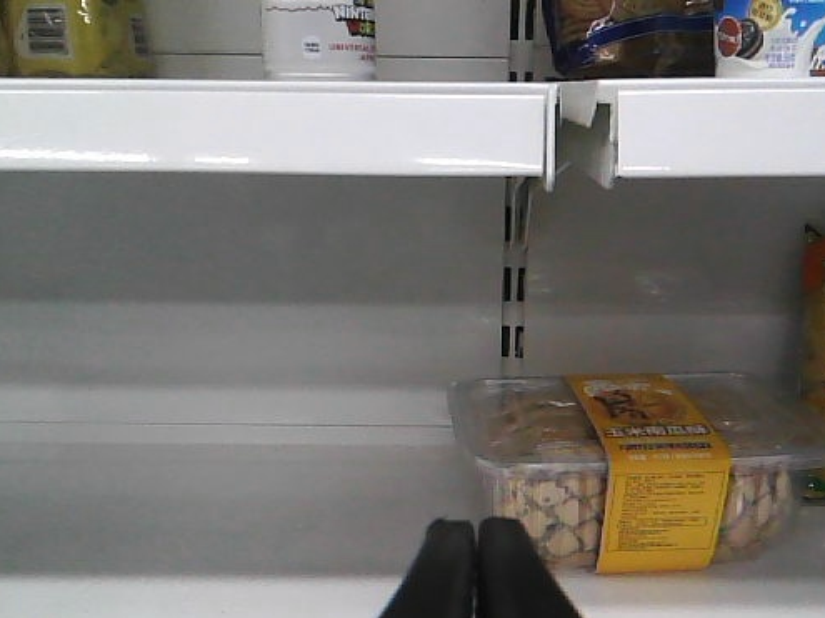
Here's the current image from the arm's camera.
In which direction and by how much should the end effector translate sideways to align with the yellow label located at (669, 462) (centimetres)?
Right by 11.7 centimeters.
How far is the yellow label located at (669, 462) beyond where the jaws currently end, along the gripper axis (centimetres)?
32.8 centimeters.
